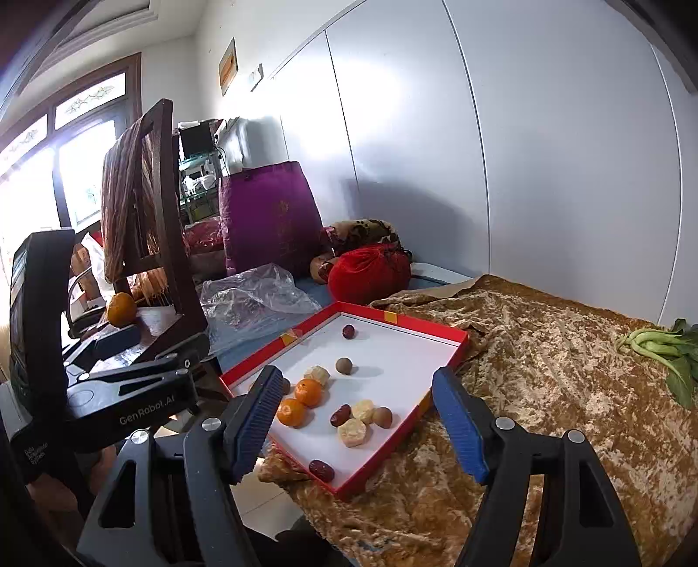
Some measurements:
[request] Could you estimate how far the spot at column 369, row 399 is from the camera?
[reply] 11.2 inches.
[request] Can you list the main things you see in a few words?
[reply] Box, fruits, vegetable, chair, bags, brown cloth
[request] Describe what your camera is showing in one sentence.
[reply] A gripper with blue-padded fingers is in front of a red-edged white box holding small fruits and other round items, next to a brown patterned cover in a bright room.
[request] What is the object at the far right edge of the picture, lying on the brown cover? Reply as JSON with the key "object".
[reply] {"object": "leafy green vegetable"}
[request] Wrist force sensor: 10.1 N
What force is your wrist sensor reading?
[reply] 10.1 N
[request] Tell me the depth offset from the tray seen at column 405, row 322 to the spot at column 266, row 270.
[reply] 7.6 inches.
